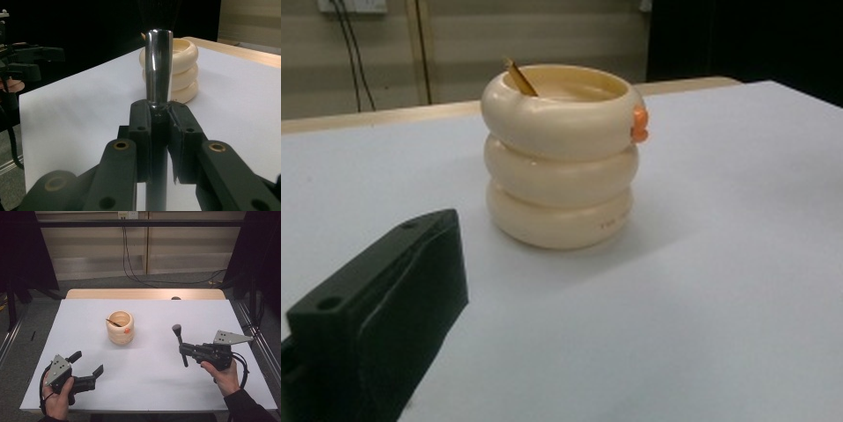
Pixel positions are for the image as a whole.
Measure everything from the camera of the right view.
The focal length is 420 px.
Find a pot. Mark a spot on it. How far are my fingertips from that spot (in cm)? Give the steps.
Where the fingertips would meet: pixel (651, 225), depth ≈ 11.4 cm
Pot: pixel (562, 155), depth ≈ 23.6 cm
Ahead = object depth − fingertip depth = 23.6 − 11.4 = 12.2 cm
Right of the fingertips ≈ -4.0 cm
Down from the fingertips ≈ -3.1 cm
Straight-line distance = √(ahead² + right² + down²) = √(12.2² + (-4.0)² + (-3.1)²) = 13.2 cm
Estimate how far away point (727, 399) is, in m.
0.197
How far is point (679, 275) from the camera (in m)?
0.269
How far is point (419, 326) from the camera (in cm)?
7.2
